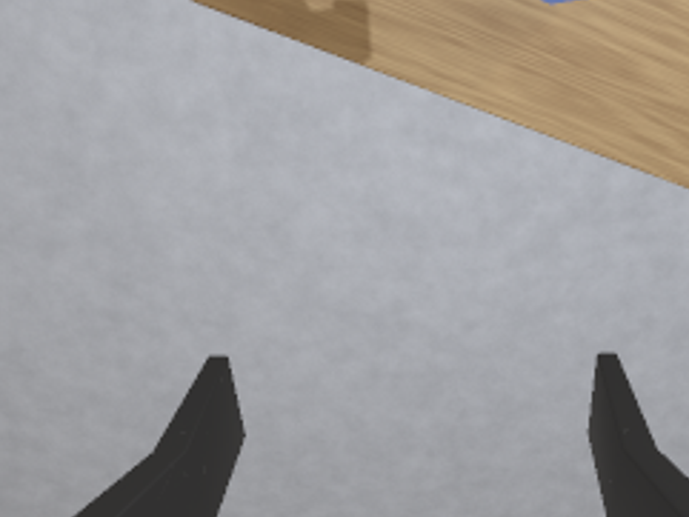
<question>By what amount is the spot at x=321, y=432 deeper than the spot at x=430, y=215?</question>
<answer>~0.37 m</answer>
<question>Which would the camera see as farther away: the spot at x=564, y=489 or the spot at x=384, y=232?</question>
<answer>the spot at x=564, y=489</answer>
<question>Now find how far the spot at x=132, y=295 is from the spot at x=384, y=232.</question>
<answer>~0.55 m</answer>
<question>which one closer to camera, the spot at x=132, y=295 or the spot at x=493, y=169?</question>
<answer>the spot at x=493, y=169</answer>
